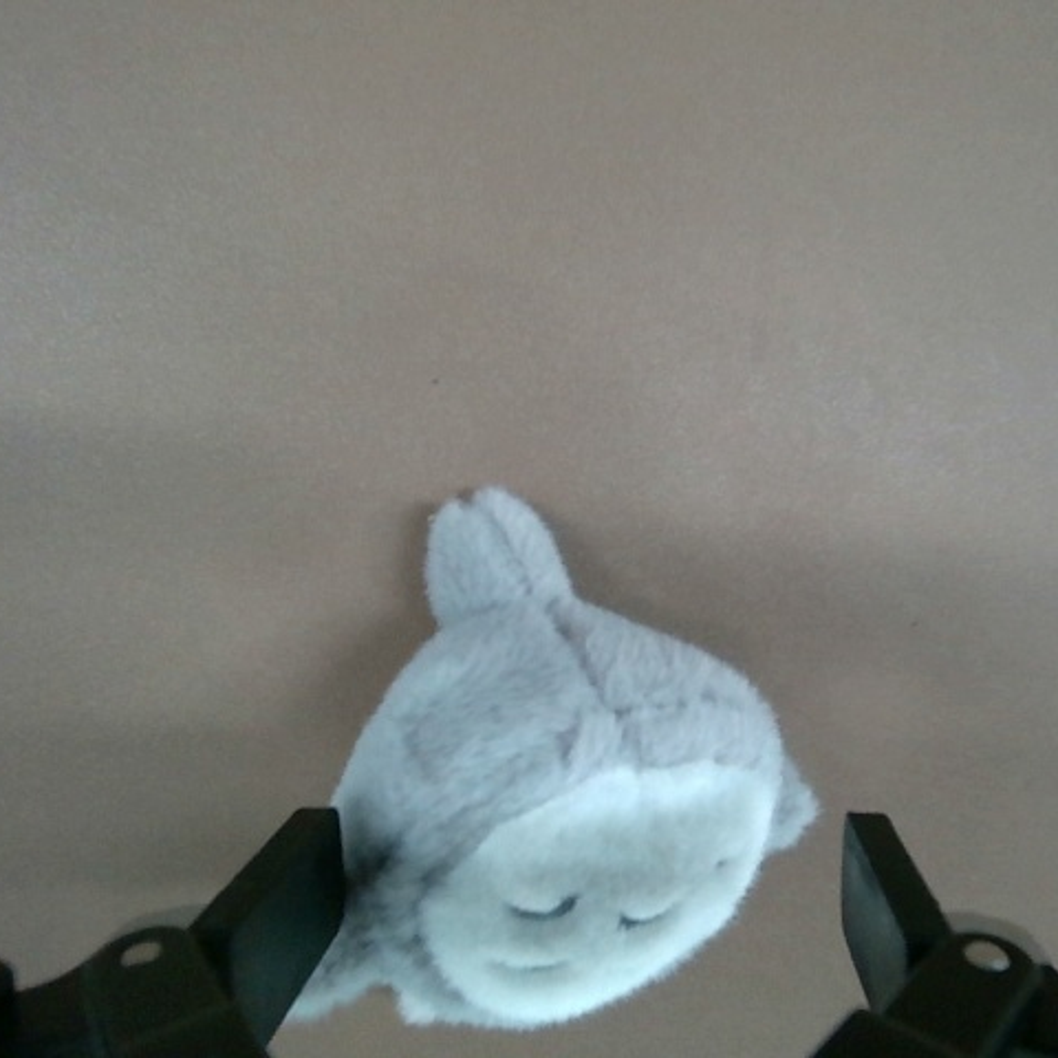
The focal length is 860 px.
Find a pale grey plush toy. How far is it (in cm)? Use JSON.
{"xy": [567, 794], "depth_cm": 14.0}
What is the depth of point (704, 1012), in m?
0.22
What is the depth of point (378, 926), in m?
0.15
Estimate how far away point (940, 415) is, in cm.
21.8
